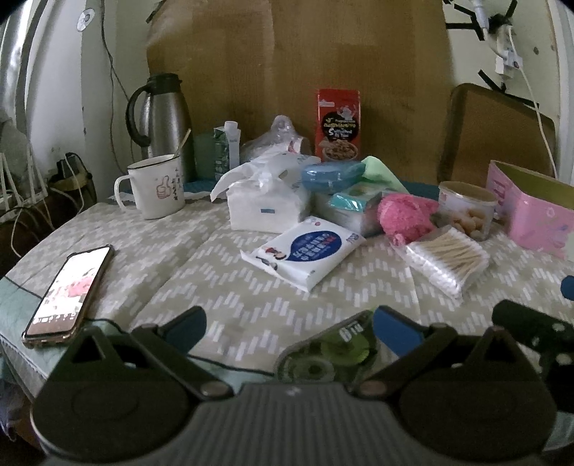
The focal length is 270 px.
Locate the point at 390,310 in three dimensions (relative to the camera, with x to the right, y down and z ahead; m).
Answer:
(0.046, 0.032, 0.118)

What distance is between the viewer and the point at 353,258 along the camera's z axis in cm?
24.0

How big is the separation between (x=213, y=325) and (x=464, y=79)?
664mm

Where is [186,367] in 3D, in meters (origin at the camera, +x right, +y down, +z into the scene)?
(-0.029, 0.034, 0.064)

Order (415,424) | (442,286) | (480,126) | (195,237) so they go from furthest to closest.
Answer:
1. (480,126)
2. (195,237)
3. (442,286)
4. (415,424)

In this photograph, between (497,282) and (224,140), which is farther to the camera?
(224,140)

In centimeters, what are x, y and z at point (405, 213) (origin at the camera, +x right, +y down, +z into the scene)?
(10.3, -2.7, 22.8)

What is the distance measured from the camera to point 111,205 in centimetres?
41.2

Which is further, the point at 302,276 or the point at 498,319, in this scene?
the point at 302,276

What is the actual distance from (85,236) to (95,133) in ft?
1.344

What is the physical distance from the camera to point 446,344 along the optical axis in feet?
0.226

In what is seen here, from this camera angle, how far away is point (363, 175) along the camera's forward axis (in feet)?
1.085

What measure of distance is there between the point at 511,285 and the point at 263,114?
557 millimetres

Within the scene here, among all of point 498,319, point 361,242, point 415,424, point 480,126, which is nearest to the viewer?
point 415,424

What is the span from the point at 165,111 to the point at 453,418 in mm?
593

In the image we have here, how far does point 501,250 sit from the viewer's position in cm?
23.6

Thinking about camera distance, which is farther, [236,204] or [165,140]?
[165,140]

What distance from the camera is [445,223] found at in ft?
0.932

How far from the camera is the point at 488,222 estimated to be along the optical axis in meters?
0.253

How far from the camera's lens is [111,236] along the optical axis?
29.6 cm

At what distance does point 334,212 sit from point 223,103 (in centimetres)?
43.4

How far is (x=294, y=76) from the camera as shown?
0.495 m

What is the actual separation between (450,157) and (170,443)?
0.650 meters
